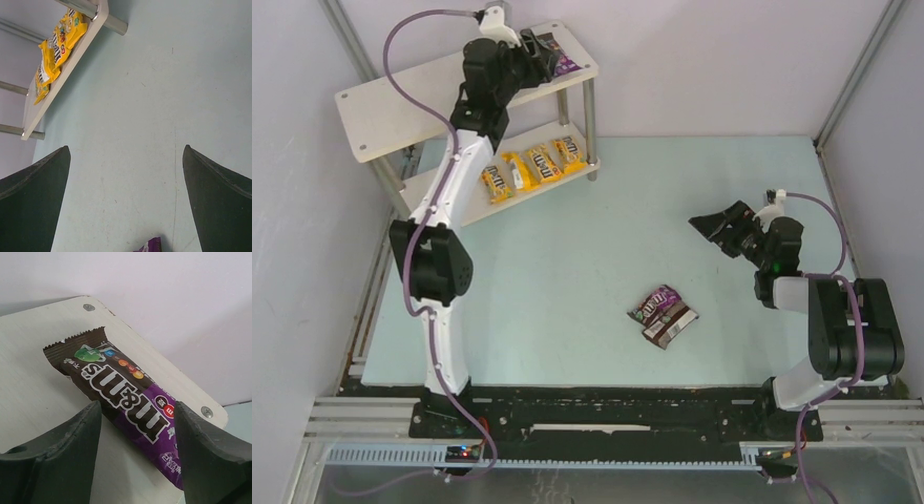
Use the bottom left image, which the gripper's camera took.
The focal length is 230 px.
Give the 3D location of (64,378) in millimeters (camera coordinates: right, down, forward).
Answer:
(-46, 1, 174)

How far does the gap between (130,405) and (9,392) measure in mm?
81

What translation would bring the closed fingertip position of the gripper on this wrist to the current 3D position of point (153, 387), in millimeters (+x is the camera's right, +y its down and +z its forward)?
(13, -11, 19)

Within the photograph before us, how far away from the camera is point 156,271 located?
0.852 ft

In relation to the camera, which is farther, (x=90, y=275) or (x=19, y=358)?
(x=90, y=275)

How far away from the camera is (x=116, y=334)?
226 millimetres

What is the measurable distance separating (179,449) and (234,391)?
61.3 centimetres

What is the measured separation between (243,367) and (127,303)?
1.314ft

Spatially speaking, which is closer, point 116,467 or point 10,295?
point 116,467

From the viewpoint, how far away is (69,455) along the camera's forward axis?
80 mm

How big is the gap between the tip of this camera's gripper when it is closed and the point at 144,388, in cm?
1.9

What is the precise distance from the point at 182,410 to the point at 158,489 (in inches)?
2.23

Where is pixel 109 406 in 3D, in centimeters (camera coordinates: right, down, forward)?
(-1.1, 1.9, 15.1)

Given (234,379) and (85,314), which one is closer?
(85,314)

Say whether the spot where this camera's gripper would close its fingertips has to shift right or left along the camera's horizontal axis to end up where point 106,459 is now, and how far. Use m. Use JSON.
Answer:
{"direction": "left", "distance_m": 0.019}

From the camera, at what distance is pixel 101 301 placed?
0.873 feet

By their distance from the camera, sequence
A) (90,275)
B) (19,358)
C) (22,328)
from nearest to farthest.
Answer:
(19,358) < (22,328) < (90,275)

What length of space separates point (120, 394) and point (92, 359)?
3.6 centimetres

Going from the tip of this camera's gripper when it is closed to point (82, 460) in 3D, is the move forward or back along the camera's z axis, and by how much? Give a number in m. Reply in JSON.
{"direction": "back", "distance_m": 0.053}

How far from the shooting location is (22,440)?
0.137 metres

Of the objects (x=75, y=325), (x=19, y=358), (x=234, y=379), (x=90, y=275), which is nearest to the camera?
(x=19, y=358)

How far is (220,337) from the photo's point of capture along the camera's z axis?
1.347 feet

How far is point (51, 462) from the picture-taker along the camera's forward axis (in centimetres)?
6.4

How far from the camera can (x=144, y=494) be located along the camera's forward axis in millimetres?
135

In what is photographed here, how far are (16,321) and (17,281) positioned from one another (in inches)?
1.94

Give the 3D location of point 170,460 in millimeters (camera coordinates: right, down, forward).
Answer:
(28, 52, 141)

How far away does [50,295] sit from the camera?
24.0 centimetres
